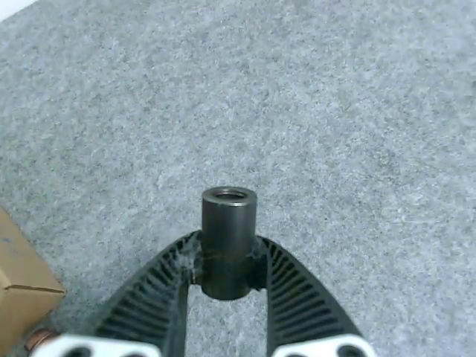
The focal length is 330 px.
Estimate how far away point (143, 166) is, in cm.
26.3
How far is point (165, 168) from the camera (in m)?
0.26
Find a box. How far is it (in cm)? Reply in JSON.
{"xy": [18, 286], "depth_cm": 19.2}
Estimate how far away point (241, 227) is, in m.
0.11
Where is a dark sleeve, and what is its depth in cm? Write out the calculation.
Position in the image: (228, 211)
Edge pixels: (227, 300), (229, 187)
Apparent span = sqrt((229 - 227)**2 + (300 - 187)**2) = 113 px
Real span ~ 3.8 cm
Depth = focal length * real span / apparent span = 330 * 3.8 / 113 = 11.1 cm
